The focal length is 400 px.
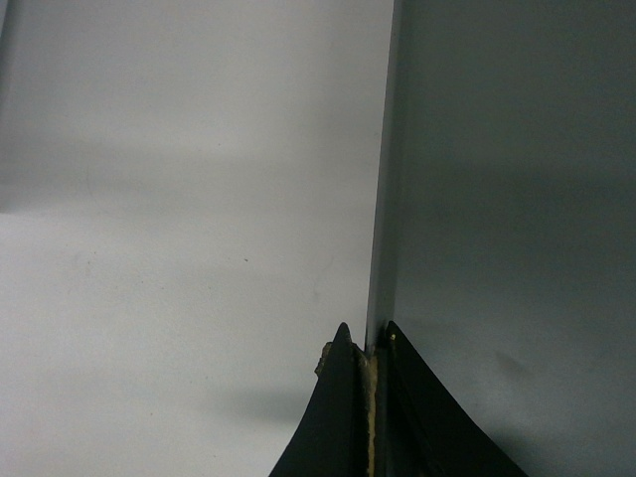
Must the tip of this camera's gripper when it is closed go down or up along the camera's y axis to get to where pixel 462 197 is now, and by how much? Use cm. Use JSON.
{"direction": "up", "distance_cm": 3.7}

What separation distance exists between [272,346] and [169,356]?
1.78 inches

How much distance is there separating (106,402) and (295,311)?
0.293ft

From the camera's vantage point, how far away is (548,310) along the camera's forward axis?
10.7 cm

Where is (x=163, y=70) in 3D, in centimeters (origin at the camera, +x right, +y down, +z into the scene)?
(-7.9, -8.4, 19.1)

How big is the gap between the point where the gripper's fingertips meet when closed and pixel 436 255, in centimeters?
3.3

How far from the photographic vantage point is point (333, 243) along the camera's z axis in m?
0.163

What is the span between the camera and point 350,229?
0.520ft

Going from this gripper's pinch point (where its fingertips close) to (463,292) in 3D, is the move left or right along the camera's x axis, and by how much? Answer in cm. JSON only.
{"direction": "right", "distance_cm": 2.8}

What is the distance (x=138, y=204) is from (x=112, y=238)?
0.019m

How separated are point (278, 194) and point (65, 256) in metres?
0.099

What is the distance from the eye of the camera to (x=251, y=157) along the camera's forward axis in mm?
184

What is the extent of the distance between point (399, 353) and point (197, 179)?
0.443 feet

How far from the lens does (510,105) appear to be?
118mm

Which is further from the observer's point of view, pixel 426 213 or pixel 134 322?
pixel 134 322

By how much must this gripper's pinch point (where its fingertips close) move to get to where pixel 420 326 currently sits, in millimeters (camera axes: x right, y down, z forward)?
(17, 0, 12)

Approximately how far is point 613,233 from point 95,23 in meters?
0.234

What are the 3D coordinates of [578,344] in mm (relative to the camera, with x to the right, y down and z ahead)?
(66, 26, 105)

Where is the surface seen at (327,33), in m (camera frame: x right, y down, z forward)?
(0.000, -0.101, 0.189)

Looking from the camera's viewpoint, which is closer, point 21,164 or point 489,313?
point 489,313

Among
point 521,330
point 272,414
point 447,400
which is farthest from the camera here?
point 272,414

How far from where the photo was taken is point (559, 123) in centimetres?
11.6

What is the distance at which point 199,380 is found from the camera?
17.1 cm

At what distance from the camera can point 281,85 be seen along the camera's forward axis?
18.9cm

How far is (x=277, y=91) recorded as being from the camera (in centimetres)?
18.8

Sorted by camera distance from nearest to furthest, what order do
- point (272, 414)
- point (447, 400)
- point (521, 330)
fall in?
point (447, 400)
point (521, 330)
point (272, 414)

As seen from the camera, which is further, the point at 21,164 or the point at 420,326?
the point at 21,164
